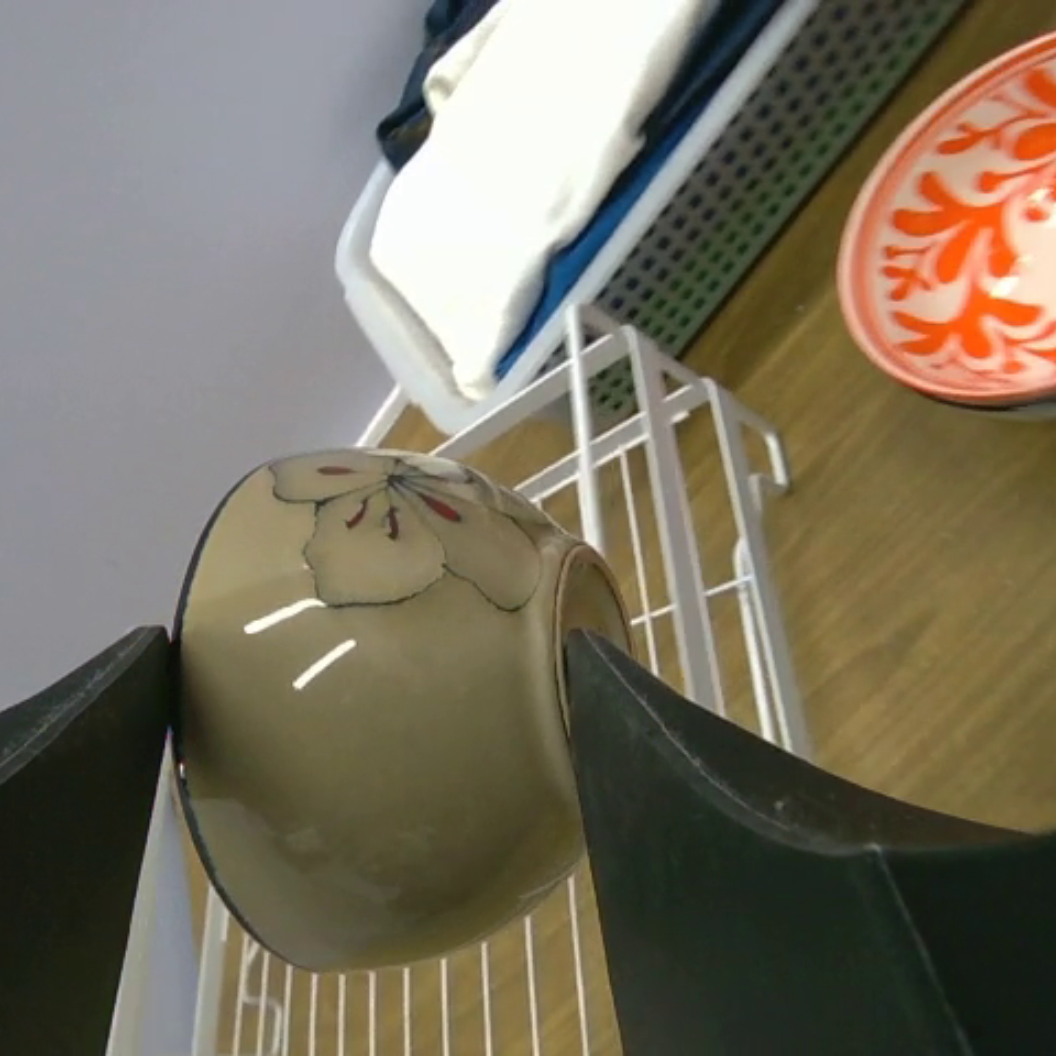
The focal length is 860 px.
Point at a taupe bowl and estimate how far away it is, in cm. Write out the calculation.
Position in the image: (381, 603)
Endpoints: (327, 968), (439, 461)
Size in pixels = √((439 − 327)² + (968 − 461)²) = 519 px
Actual size ≈ 9.1 cm
Depth = focal length × actual size / size in pixels = 860 × 9.1 / 519 = 15.1 cm
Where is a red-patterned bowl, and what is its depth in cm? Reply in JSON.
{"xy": [971, 262], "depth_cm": 30.2}
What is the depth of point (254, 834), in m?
0.139
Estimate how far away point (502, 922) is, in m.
0.147
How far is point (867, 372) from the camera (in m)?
0.363
